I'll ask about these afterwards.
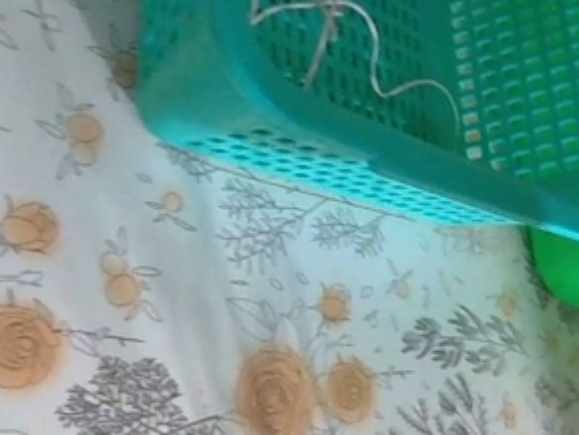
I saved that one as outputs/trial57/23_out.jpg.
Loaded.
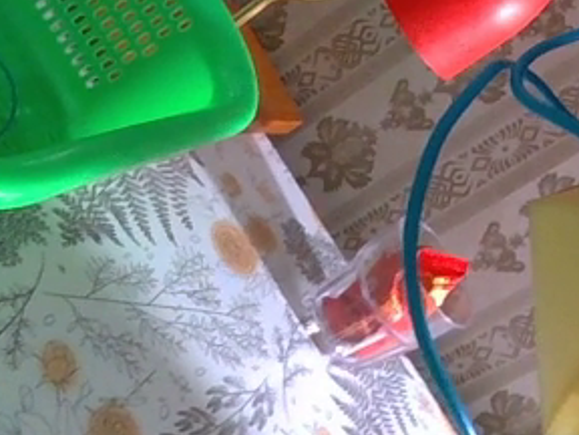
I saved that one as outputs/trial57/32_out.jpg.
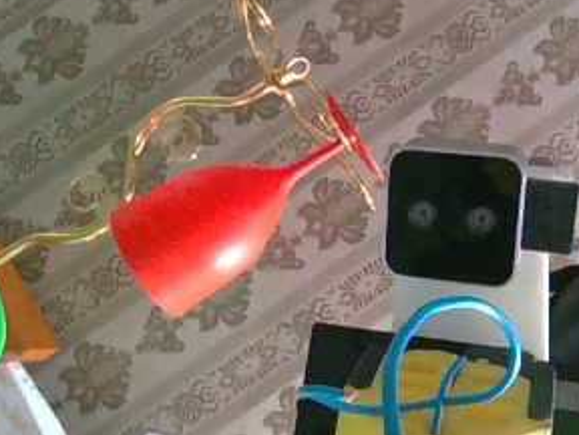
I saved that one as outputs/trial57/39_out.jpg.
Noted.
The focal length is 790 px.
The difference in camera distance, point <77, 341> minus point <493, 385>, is 21.9 inches.
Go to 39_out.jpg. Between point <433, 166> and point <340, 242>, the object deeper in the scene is point <340, 242>.
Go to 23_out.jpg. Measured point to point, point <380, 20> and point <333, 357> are 7.6 inches apart.
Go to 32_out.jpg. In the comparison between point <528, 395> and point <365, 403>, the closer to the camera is point <365, 403>.
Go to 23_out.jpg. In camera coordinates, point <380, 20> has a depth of 17.0 inches.
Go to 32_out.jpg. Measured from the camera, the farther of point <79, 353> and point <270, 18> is point <270, 18>.
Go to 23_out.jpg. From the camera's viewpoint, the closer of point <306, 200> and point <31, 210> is point <31, 210>.
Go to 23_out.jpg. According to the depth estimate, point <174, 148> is 12.7 inches from the camera.
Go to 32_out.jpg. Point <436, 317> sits 19.1 inches from the camera.
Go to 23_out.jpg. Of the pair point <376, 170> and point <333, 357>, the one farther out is point <333, 357>.
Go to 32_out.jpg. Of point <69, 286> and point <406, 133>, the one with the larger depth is point <406, 133>.
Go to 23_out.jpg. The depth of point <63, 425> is 10.4 inches.
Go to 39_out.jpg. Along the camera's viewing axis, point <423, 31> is 28.6 inches out.
